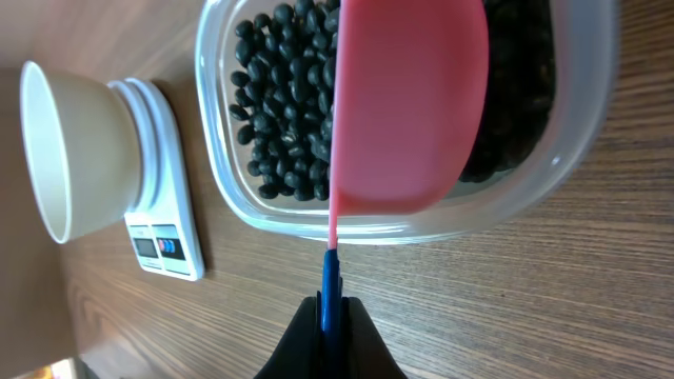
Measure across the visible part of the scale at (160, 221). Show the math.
Actual span ≈ 21.4 cm
Edges: (132, 78), (170, 276)
Apparent span = √((170 − 132)² + (276 − 78)²) = 202 px
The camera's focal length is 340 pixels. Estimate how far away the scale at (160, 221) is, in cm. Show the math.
Distance = focal length × actual span ÷ apparent span = 340 × 21.4 ÷ 202 = 36.0 cm
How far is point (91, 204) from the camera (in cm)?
29.0
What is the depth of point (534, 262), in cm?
15.1
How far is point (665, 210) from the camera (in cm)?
12.0
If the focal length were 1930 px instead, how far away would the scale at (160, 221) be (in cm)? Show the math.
Distance = focal length × actual span ÷ apparent span = 1930 × 21.4 ÷ 202 = 204.5 cm
